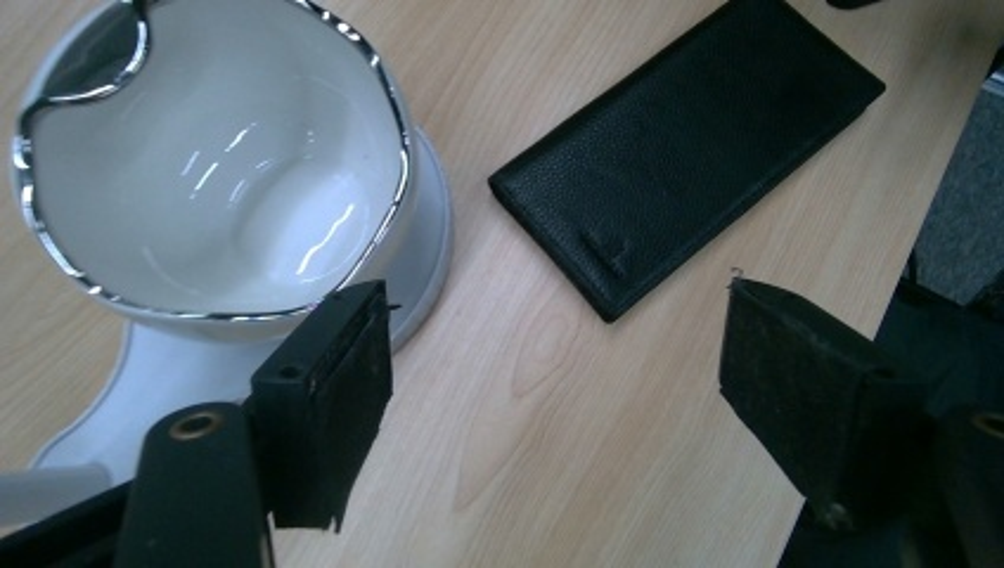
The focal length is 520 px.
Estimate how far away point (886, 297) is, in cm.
24.5
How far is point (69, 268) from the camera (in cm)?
16.3
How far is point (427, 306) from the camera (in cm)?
24.8
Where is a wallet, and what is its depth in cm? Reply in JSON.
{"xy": [659, 162], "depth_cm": 25.3}
